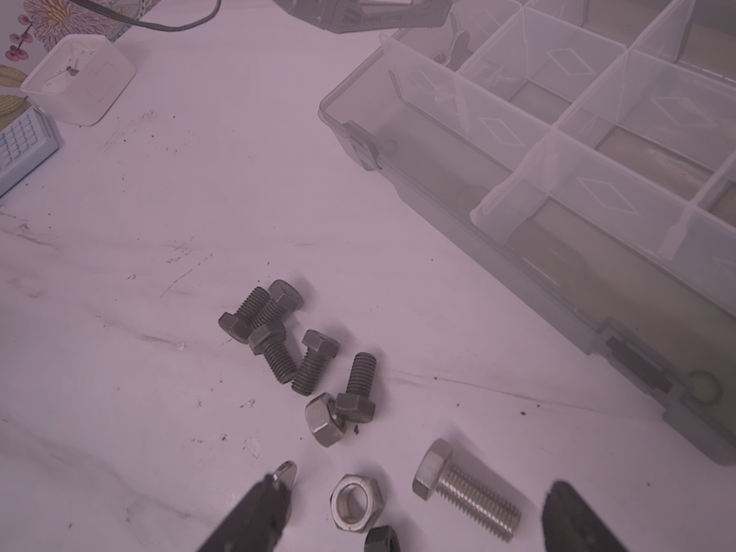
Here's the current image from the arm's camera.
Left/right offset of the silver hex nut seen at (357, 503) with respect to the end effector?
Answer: left: 2.5 cm
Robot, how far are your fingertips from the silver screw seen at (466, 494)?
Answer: 11.9 cm
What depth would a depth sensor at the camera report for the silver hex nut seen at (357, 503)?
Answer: 22.5 cm
